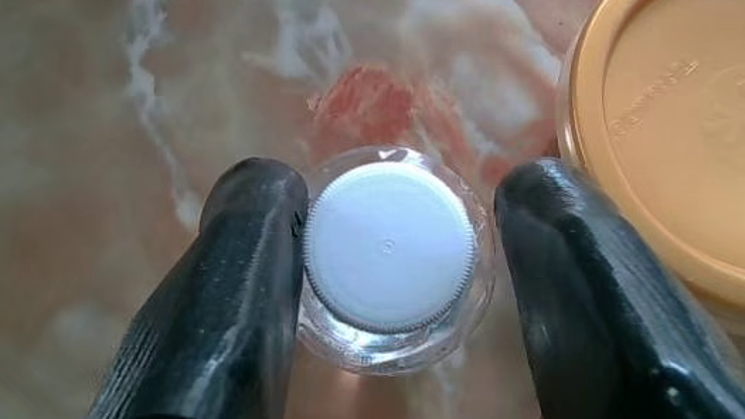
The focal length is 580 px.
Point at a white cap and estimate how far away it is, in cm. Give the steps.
Pixel: (390, 238)
Endpoints: (305, 247), (476, 247)
Apparent size = 476 - 305 = 171 px
Physical size ≈ 2.8 cm
Distance from the camera = focal length × physical size / apparent size = 580 × 2.8 / 171 = 9.5 cm
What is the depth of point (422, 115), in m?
0.232
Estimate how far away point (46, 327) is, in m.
0.216
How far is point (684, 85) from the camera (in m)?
0.174
